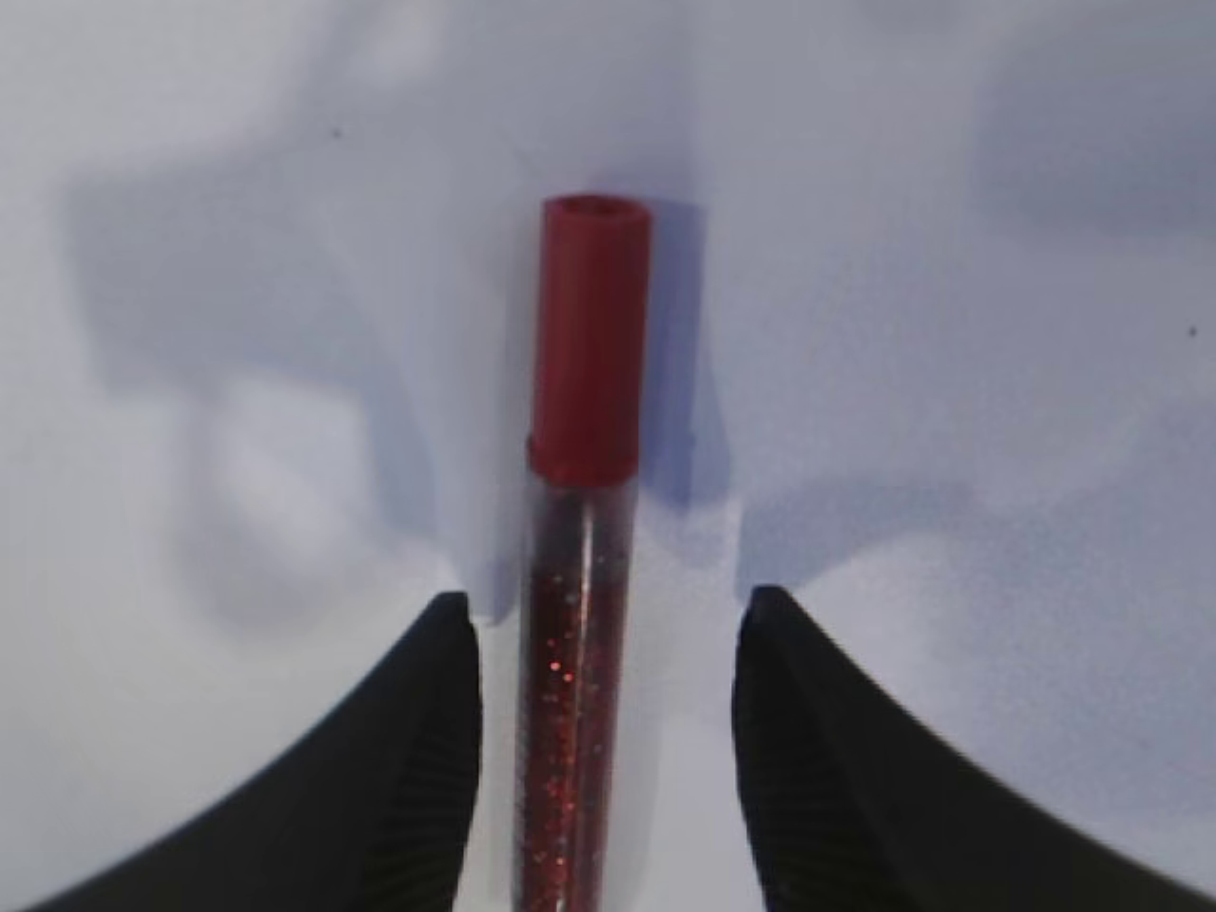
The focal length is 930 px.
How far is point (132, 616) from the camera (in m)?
0.14
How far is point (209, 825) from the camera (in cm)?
7.0
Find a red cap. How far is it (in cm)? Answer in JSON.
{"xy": [597, 236], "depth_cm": 10.2}
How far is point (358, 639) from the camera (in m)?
0.14
